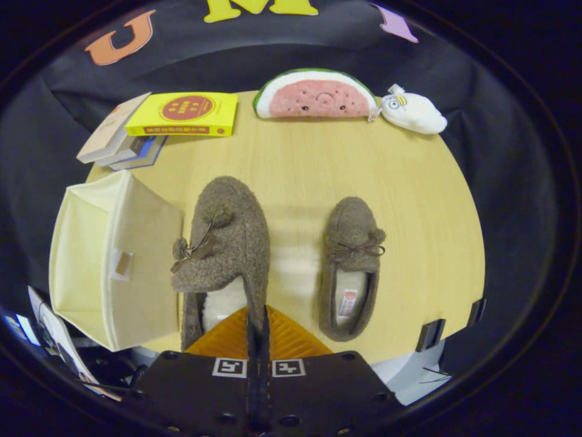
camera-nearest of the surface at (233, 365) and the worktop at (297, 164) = The surface at (233, 365)
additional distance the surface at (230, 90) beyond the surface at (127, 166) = 184 mm
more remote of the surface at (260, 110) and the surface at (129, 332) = The surface at (260, 110)
